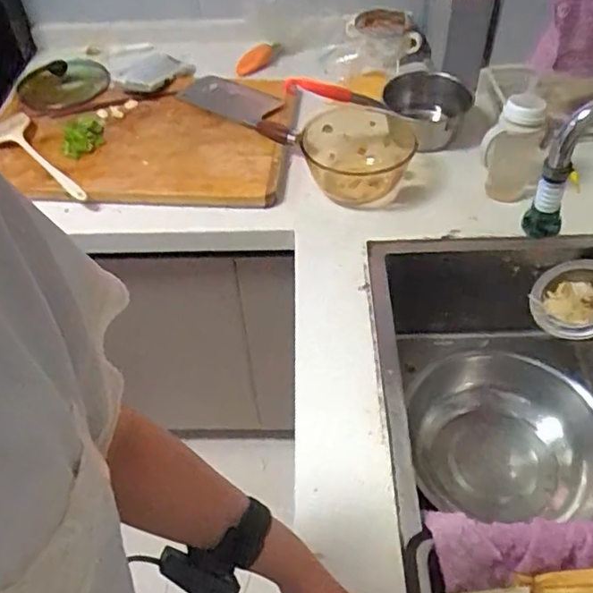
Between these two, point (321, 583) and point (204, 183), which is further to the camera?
point (204, 183)

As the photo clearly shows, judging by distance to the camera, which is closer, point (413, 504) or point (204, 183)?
point (413, 504)

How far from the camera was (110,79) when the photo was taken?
1157 millimetres

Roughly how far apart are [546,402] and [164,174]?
0.70 metres

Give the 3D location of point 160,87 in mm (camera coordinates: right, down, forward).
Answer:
(-261, -401, 1165)

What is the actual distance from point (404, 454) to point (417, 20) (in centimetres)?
85.6

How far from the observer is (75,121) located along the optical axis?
1.08 m

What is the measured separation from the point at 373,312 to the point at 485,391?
0.769ft

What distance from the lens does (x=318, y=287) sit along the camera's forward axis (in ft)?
2.85

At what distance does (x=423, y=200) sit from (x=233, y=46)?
0.63 m

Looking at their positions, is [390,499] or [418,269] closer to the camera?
[390,499]

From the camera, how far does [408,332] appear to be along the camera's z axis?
39.17 inches

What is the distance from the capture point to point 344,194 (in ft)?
3.12

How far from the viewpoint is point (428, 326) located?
3.178 feet

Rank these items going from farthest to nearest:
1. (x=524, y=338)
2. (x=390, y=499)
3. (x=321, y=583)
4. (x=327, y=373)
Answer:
(x=524, y=338), (x=327, y=373), (x=390, y=499), (x=321, y=583)

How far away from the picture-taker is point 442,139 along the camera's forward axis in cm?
100.2

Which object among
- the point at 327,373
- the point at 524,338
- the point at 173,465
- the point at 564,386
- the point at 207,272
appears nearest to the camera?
the point at 173,465

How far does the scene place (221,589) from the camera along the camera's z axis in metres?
0.50

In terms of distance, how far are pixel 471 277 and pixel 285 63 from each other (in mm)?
634

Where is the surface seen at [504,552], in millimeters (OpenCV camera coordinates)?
(207, 255, 605)

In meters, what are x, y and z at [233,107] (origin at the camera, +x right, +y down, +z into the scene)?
(-0.114, -0.344, 1.107)

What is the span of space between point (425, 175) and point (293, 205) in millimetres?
240

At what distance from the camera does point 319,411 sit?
2.377 ft
